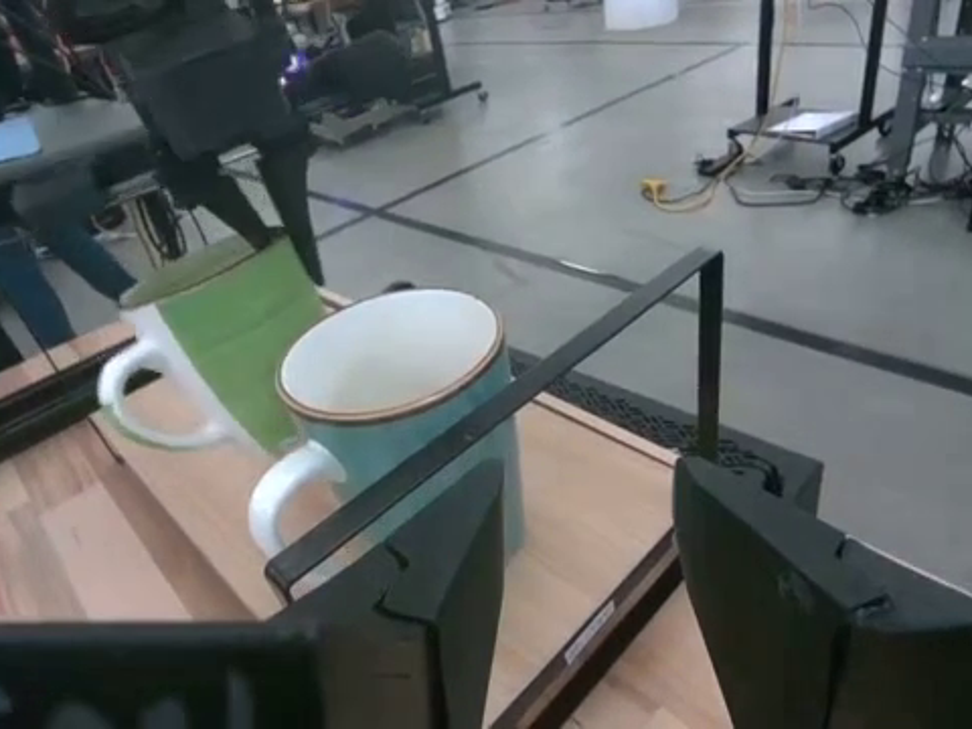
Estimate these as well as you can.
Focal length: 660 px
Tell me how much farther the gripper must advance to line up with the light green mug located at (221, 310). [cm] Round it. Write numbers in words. Twenty centimetres
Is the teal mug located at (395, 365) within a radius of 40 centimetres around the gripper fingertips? Yep
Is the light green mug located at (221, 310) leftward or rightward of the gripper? Left
